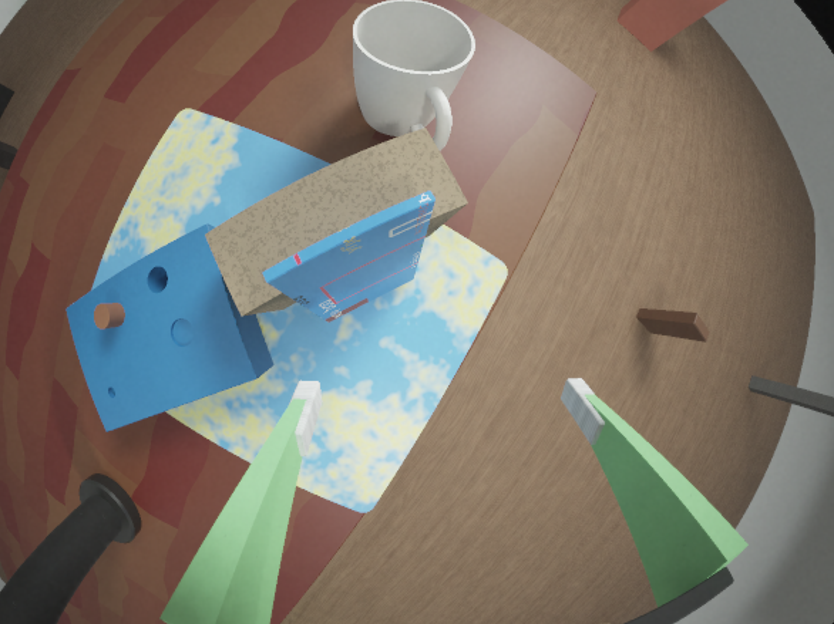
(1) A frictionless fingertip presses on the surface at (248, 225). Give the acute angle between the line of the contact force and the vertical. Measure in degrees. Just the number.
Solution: 0
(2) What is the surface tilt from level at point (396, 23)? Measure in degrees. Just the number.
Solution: 89
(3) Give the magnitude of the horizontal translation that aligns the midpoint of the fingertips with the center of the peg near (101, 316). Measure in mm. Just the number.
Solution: 229
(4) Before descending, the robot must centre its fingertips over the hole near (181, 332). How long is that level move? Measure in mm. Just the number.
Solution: 164
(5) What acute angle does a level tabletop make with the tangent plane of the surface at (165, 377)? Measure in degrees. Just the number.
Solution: 0
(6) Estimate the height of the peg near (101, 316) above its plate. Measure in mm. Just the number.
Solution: 19
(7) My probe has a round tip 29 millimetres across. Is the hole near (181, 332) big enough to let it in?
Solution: No
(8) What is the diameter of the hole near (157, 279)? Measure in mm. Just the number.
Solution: 20
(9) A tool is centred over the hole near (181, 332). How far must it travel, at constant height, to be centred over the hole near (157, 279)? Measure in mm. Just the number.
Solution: 44
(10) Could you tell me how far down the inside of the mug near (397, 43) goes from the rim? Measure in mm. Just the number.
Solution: 97
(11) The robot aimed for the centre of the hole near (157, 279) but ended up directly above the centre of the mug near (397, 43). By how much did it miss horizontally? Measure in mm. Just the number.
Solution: 236
